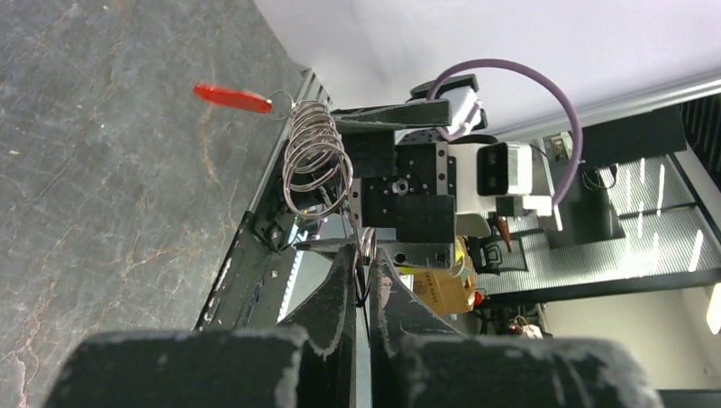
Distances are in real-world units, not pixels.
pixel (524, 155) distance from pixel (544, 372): 29.1 cm
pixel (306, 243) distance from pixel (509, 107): 66.1 cm
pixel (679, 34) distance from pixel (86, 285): 91.4 cm
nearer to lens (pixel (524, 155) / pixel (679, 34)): pixel (524, 155)
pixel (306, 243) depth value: 29.0 cm
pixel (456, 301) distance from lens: 306.4 cm
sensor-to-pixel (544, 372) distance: 3.1 cm
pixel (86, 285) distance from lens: 33.6 cm
